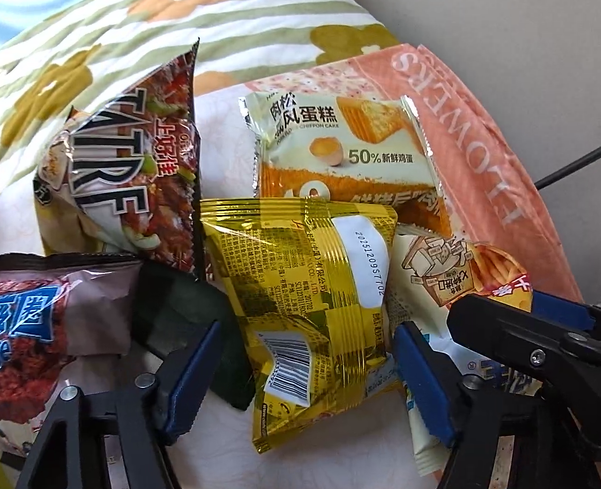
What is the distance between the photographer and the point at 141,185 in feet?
0.329

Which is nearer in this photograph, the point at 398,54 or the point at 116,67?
the point at 398,54

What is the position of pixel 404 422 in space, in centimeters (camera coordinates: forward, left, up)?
(14.1, -6.2, -10.7)

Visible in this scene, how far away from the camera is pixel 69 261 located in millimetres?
91

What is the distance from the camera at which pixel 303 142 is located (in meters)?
0.126

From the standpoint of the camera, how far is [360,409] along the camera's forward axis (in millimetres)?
140

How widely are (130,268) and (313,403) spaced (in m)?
0.090

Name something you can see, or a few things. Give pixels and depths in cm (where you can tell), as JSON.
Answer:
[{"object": "chiffon cake pack", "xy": [343, 147], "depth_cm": 12.9}, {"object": "purple pack", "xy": [31, 333]}, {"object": "gold foil pack", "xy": [310, 301], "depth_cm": 9.7}, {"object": "cheese stick bag", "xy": [464, 273], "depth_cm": 12.8}, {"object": "red chip bag", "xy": [133, 175], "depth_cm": 9.9}]

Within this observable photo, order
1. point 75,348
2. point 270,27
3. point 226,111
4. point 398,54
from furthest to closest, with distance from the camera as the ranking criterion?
1. point 270,27
2. point 398,54
3. point 226,111
4. point 75,348

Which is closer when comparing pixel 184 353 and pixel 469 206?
pixel 184 353

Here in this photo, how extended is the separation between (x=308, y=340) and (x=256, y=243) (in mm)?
40

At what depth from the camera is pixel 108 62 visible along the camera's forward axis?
0.401 meters

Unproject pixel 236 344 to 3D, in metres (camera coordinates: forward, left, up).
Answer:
(0.135, 0.032, -0.050)

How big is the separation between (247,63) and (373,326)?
515 millimetres

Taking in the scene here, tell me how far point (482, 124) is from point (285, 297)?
0.208 metres

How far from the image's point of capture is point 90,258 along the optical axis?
0.094 meters

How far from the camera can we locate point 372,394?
0.356 feet

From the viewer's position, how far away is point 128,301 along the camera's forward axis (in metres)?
0.101
